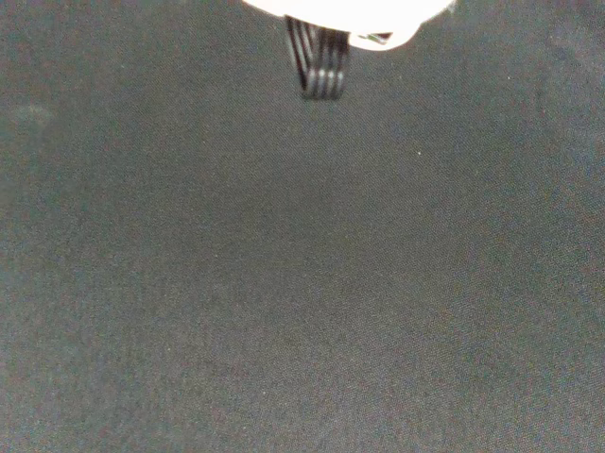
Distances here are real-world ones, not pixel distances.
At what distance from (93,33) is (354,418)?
0.642ft

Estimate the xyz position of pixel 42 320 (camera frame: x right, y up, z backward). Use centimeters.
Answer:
(-11.2, -4.0, -24.8)

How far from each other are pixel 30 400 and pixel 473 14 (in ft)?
0.793

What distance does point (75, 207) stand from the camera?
0.249 metres

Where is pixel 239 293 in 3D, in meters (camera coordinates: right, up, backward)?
(-0.027, -0.027, -0.237)

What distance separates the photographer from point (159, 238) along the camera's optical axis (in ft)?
0.797

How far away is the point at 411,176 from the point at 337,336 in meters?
0.070

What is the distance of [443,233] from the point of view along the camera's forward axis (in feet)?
0.743

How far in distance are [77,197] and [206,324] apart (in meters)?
0.079

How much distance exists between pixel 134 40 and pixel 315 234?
0.114m

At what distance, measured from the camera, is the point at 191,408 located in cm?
23.7

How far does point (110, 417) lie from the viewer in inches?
9.52

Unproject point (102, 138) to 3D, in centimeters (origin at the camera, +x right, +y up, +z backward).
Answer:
(-8.7, 3.8, -24.9)

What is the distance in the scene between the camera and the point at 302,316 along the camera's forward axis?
233mm

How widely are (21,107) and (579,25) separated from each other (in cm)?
23.2

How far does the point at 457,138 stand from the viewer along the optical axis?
0.748 ft

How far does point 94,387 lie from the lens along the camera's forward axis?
0.243 metres

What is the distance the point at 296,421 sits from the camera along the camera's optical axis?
231mm
